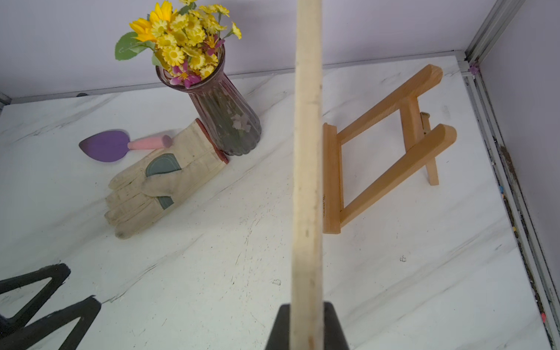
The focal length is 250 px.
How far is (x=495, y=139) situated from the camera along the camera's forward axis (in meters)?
0.499

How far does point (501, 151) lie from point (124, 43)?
688 millimetres

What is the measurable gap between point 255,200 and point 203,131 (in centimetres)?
18.5

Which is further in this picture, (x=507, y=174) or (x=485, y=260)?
(x=507, y=174)

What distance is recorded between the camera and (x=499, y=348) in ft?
1.157

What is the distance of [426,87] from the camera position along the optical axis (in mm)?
256

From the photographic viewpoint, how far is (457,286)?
38.9cm

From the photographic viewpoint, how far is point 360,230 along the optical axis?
44.6 cm

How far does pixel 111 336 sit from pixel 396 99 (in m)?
0.582

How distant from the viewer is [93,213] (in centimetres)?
55.2

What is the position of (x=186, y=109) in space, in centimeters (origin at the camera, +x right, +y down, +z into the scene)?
(-21.4, -14.2, 60.1)

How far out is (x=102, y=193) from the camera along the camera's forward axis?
563 millimetres

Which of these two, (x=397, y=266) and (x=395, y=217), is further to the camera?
(x=395, y=217)

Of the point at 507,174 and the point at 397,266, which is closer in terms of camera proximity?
the point at 397,266

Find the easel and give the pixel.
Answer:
(388,143)

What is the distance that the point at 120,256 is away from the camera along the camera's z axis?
0.510m

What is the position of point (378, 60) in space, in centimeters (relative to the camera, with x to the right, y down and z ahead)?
(23.3, -25.1, 56.7)

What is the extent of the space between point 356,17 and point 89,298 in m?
0.574
